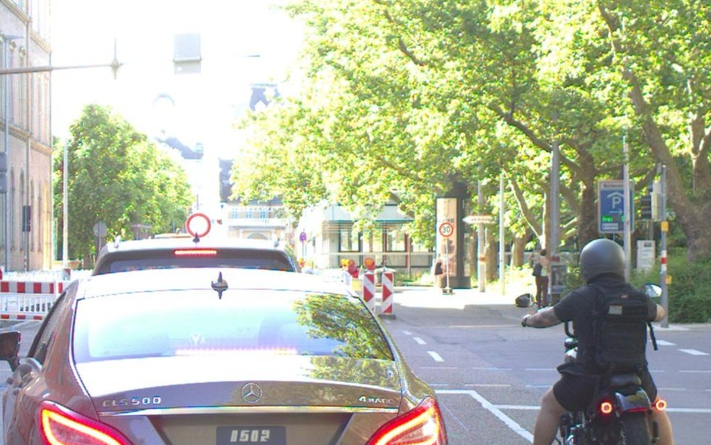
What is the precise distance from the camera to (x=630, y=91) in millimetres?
59160

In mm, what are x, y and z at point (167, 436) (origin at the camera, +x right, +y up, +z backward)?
(-731, -826, -9619)

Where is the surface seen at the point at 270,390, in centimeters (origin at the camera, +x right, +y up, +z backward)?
(-33, -65, -966)

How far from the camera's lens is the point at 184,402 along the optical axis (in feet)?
31.6

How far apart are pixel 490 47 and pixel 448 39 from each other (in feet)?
21.7

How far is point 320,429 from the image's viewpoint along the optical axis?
9737 millimetres

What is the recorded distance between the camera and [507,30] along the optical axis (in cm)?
6957

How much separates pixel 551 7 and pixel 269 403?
51.8 meters

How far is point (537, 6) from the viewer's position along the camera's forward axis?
60.8 metres

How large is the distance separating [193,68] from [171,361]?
42.0 metres

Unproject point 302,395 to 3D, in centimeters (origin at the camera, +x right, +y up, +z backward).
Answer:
(-20, -67, -969)

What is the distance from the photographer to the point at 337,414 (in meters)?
9.69

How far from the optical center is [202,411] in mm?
9654

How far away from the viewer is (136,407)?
9.63 m

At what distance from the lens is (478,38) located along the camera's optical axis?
232 ft
